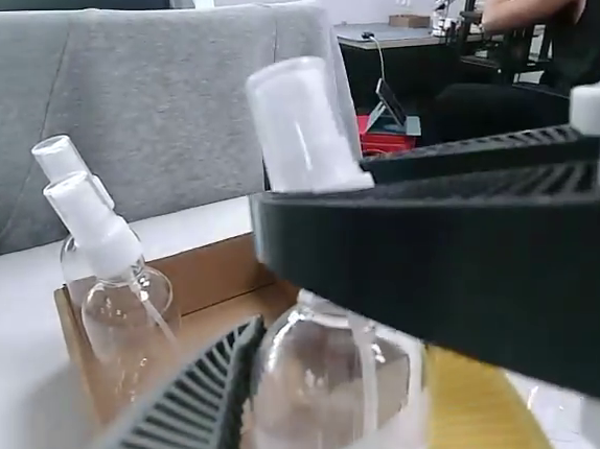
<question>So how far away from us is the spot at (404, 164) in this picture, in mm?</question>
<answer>118 mm</answer>
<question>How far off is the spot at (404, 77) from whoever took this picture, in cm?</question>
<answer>216.8 cm</answer>
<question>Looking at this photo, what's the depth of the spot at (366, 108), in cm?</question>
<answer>213.1 cm</answer>
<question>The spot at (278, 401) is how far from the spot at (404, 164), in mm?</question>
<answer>64 mm</answer>
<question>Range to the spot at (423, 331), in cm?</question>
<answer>6.6 cm</answer>
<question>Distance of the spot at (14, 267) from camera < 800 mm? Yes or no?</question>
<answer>yes</answer>
